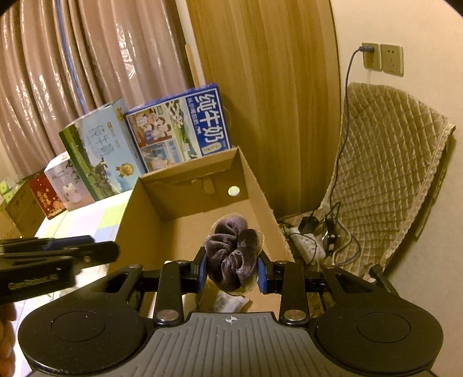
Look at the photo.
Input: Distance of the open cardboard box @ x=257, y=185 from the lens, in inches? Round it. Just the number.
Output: 12
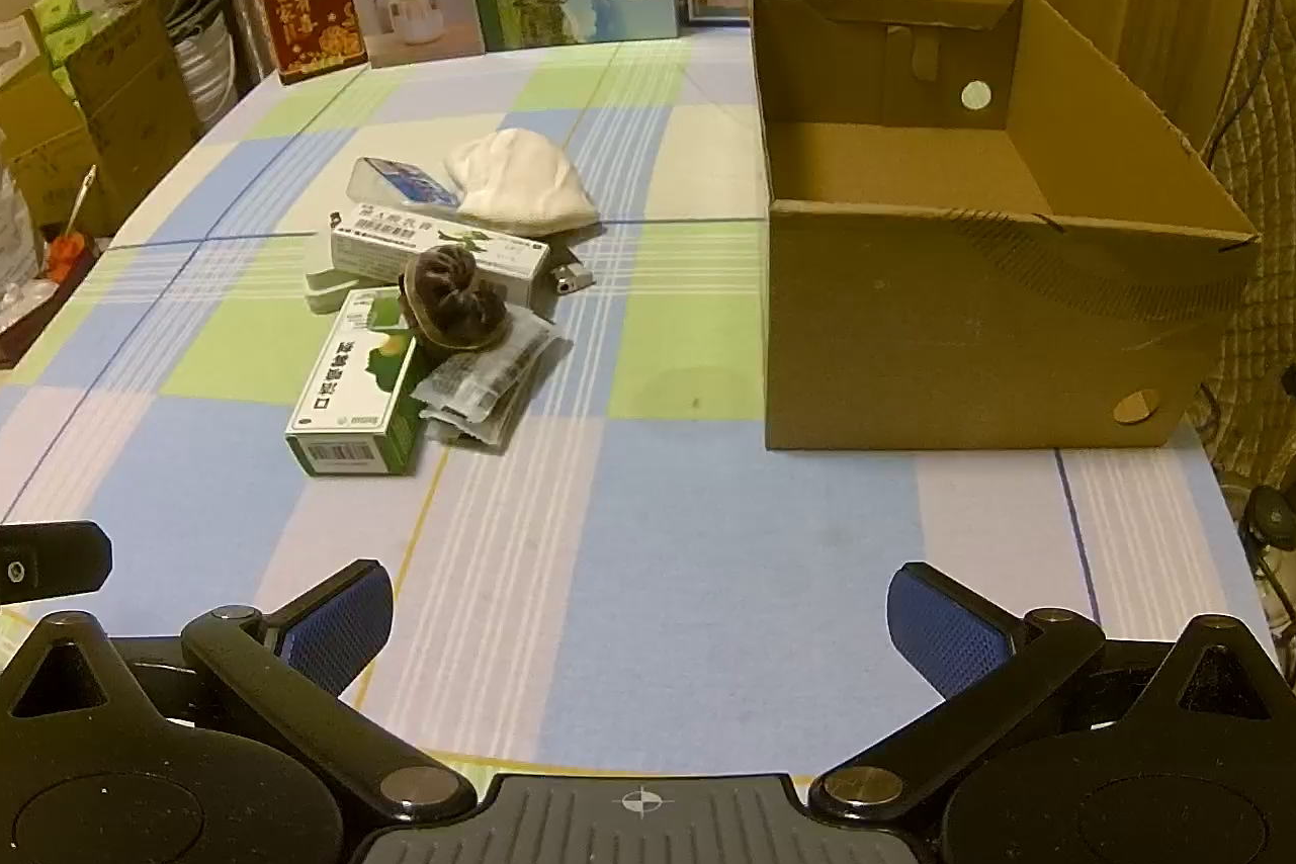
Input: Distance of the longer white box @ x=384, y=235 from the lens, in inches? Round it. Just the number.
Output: 17
